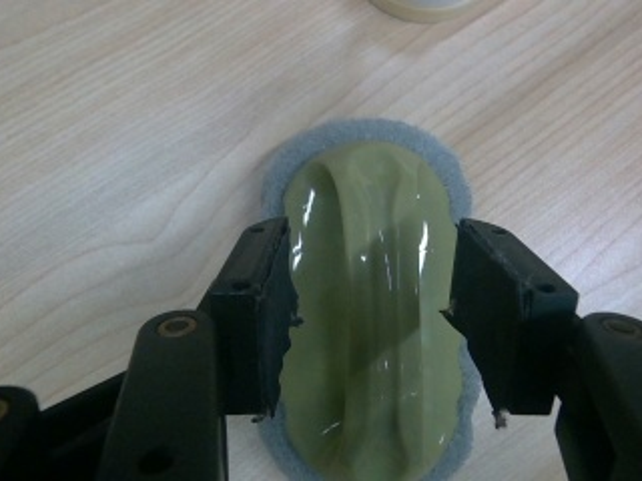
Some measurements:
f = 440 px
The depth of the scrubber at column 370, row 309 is 13 cm.
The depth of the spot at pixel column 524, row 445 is 17 cm.
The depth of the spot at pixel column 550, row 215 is 18 cm.
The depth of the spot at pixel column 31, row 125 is 18 cm.
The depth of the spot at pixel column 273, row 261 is 9 cm.
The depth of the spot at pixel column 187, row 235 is 18 cm.
